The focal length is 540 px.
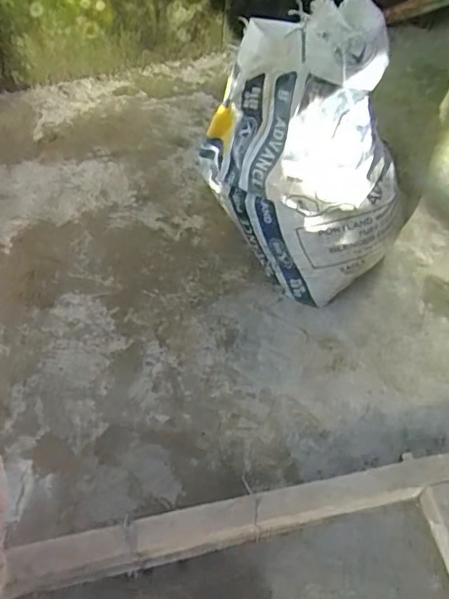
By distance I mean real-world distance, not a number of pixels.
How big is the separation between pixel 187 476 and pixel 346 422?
0.905ft

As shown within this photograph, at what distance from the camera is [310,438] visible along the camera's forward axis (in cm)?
87.8

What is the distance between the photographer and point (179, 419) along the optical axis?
87.9 cm

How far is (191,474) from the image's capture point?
82.8 cm

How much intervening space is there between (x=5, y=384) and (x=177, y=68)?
0.954 meters

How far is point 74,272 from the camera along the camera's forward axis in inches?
40.88

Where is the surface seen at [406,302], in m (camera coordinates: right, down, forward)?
(0.350, 0.006, 1.045)

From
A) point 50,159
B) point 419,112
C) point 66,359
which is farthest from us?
point 419,112

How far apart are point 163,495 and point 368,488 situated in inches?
11.65

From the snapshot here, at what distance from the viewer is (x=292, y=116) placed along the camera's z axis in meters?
0.873

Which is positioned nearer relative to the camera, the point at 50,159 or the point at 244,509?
the point at 244,509

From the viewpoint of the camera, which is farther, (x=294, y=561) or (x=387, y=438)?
(x=387, y=438)

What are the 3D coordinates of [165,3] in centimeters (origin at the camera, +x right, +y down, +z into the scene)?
(-14.5, -72.8, 130.8)

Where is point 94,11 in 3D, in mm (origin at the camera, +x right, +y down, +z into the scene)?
(-308, -683, 1256)

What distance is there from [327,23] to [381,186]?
0.990 feet

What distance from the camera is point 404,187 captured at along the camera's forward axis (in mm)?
1227

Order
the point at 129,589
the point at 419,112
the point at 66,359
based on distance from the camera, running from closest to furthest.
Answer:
the point at 129,589, the point at 66,359, the point at 419,112

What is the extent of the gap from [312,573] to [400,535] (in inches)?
5.61

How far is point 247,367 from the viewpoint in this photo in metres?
0.940

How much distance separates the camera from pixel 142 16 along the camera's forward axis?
4.317 feet

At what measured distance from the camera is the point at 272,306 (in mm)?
1025

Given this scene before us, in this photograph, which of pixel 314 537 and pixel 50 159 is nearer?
pixel 314 537

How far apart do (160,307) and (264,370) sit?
22.9cm
